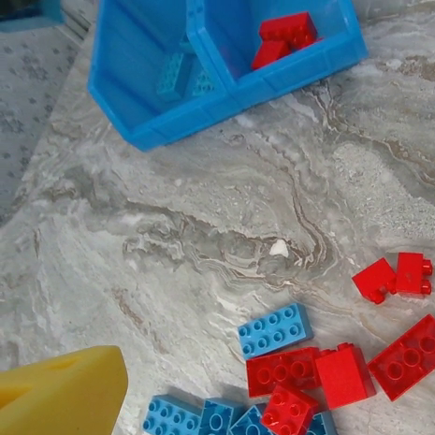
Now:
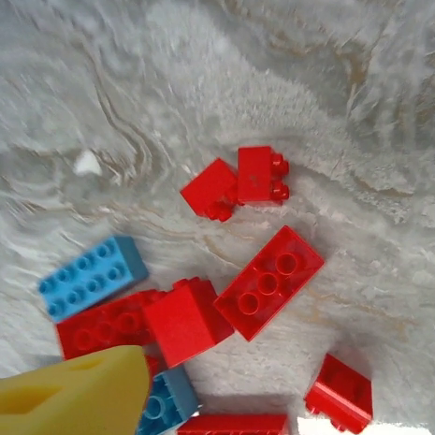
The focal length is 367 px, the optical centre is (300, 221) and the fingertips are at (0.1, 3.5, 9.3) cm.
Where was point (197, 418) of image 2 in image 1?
out of view
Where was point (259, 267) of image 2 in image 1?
[405, 343]
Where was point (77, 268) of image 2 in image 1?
[268, 321]
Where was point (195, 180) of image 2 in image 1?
[364, 271]
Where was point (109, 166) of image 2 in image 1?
[295, 252]
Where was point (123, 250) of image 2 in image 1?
[300, 314]
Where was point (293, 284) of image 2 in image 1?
[431, 362]
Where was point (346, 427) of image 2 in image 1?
out of view
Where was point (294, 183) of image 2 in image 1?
out of view
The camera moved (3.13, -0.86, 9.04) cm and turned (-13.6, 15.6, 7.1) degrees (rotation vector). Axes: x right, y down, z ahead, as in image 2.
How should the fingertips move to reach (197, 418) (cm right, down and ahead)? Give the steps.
In image 1: out of view, so can't triangulate
Depth by eye ≈ 22.5 cm
Right of the camera ≈ -6.4 cm
Down from the camera ≈ 12.3 cm
Offset = (right, down, depth) − fingertips = (-6.4, 12.3, 22.5) − (0.1, 3.5, 9.3) = (-6.5, 8.8, 13.2) cm
Between the fingers? no
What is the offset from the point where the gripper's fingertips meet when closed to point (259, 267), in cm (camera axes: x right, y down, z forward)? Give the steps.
In image 1: (405, 343)
Lens distortion: small
Without the rotation = (405, 343) rotated by (13.6, -15.6, -7.1) degrees = (308, 242)
Shift in x = 308 − 259 = 49 px
Pixels from centre = 308 − 300 = 8 px
Depth = (focal length × move right − pixels from centre × move ahead) / shift = (367 × 3.13 − 8 × 9.04) / 49 = (1148.71 − 72.32) / 49 = 1076.39 / 49 = 22.0 cm
Right of the camera = (x − centre x) × depth / focal length = (259 − 300) × 22.0 / 367 = -2.5 cm
Down from the camera = (y − centre y) × depth / focal length = (267 − 221) × 22.0 / 367 = 2.8 cm
Offset = (right, down, depth) − fingertips = (-2.5, 2.8, 22.0) − (0.1, 3.5, 9.3) = (-2.6, -0.7, 12.7) cm
Between the fingers? no
